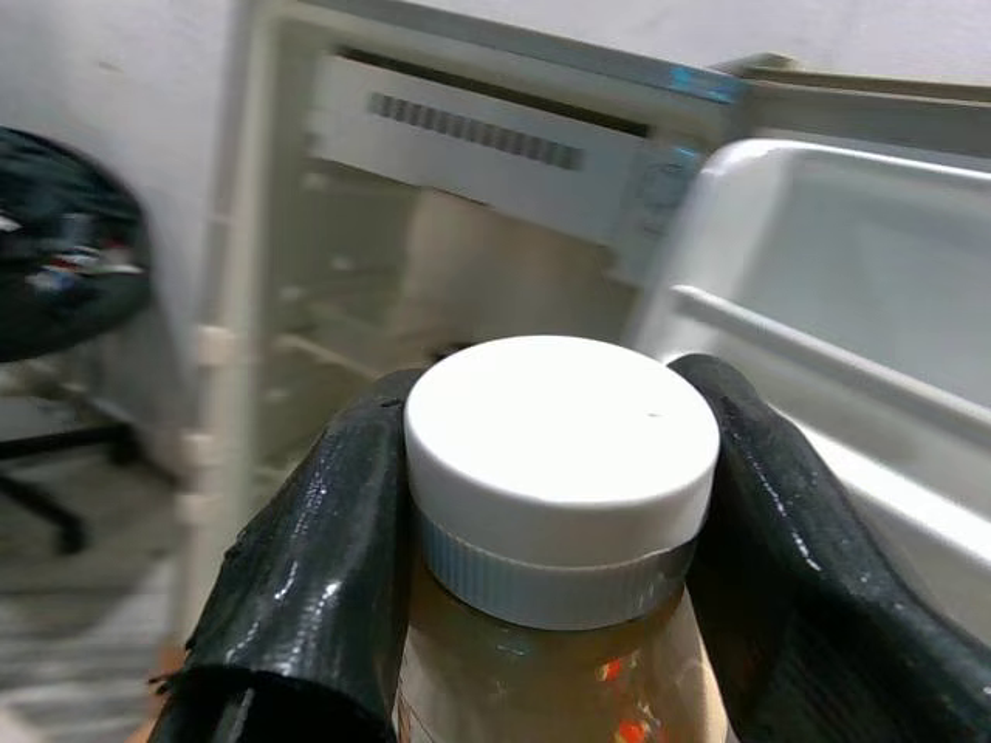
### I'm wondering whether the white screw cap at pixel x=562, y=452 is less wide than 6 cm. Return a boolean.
True

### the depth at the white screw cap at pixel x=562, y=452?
~0.066 m

